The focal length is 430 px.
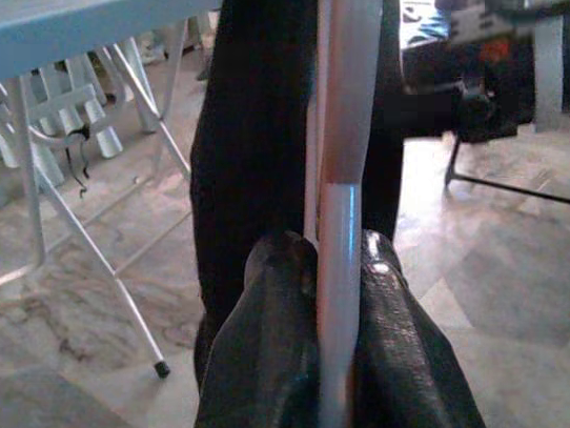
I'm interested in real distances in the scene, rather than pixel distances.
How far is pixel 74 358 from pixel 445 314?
87.1cm

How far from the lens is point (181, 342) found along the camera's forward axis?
979 millimetres

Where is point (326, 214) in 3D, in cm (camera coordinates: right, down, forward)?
(0.6, 0.0, 6.4)

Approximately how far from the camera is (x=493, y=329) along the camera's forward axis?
3.199ft

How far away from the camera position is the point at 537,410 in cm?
83.7

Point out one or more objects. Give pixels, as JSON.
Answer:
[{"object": "hanger", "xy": [344, 176]}]

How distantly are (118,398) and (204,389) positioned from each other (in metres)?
0.960

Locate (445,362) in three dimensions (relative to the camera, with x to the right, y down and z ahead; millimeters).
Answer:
(23, 21, 59)

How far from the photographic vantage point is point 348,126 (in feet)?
0.205

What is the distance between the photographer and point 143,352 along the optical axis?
3.160ft

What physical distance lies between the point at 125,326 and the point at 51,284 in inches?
11.19

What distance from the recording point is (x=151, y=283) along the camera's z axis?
44.37 inches

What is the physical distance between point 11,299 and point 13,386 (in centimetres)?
27.6

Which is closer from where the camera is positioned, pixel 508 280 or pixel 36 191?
pixel 36 191

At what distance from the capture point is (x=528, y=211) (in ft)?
4.304

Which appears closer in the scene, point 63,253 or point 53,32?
point 53,32

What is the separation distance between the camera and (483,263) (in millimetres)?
1144

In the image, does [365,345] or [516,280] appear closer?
[365,345]
